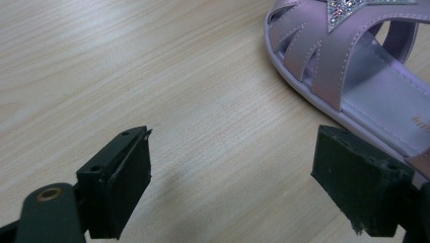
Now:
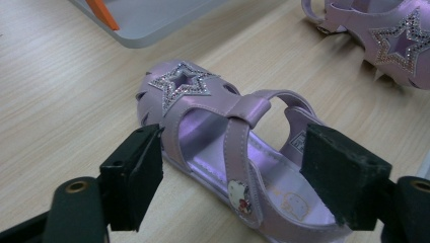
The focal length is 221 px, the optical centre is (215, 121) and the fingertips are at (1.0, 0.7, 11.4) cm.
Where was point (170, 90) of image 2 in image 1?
[341, 0]
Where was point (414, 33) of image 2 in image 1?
out of view
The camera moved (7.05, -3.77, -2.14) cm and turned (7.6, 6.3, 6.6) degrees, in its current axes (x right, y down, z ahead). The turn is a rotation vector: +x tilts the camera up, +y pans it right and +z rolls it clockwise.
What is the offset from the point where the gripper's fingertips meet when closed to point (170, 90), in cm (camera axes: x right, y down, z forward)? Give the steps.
Match in image 1: (341, 0)
Lens distortion: small
With the camera's turn undone = (341, 0) rotated by (-7.6, -6.3, -6.6) degrees = (293, 30)
Parallax in x = 293 - 170 = 123 px
Pixels from centre = 293 - 215 = 78 px
Depth = (focal length * move right - pixels from centre * move ahead) / parallax = (221 * 7.05 - 78 * (-2.14)) / 123 = (1558.05 - (-166.92)) / 123 = 1724.97 / 123 = 14.0 cm
Right of the camera = (x - centre x) * depth / focal length = (170 - 215) * 14.0 / 221 = -2.9 cm
Down from the camera = (y - centre y) * depth / focal length = (90 - 121) * 14.0 / 221 = -2.0 cm
Offset = (right, down, depth) - fingertips = (-2.9, -2.0, 14.0) - (1.0, 0.7, 11.4) = (-3.9, -2.7, 2.6) cm
Would closing now pinch that exact spot? no
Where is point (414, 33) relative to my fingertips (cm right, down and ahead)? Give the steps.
Match in image 1: out of view, so can't triangulate
Estimated depth ≈ 16.7 cm
Right of the camera ≈ 15.2 cm
Down from the camera ≈ -6.7 cm
Offset = (right, down, depth) - fingertips = (15.2, -6.7, 16.7) - (1.0, 0.7, 11.4) = (14.2, -7.4, 5.3) cm
Would closing now pinch that exact spot? no
